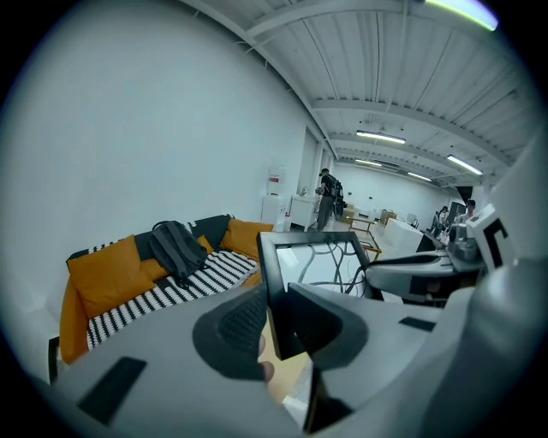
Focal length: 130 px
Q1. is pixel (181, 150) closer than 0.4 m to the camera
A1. No

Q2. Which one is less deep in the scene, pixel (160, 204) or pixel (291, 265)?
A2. Pixel (291, 265)

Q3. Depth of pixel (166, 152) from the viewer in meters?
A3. Around 0.74 m

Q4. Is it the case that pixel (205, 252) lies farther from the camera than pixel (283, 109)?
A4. No

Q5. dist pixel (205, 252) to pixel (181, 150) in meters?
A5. Around 0.85 m

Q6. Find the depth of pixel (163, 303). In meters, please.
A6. Around 0.54 m

